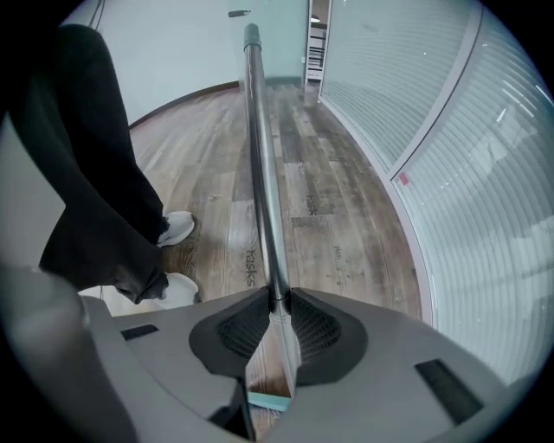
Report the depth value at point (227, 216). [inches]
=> About 15 in
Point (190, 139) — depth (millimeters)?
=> About 619 mm
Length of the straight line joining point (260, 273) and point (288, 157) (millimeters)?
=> About 437 mm
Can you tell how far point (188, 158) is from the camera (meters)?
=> About 0.53 m
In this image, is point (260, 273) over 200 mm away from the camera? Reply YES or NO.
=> YES
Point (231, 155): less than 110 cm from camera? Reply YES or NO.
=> YES
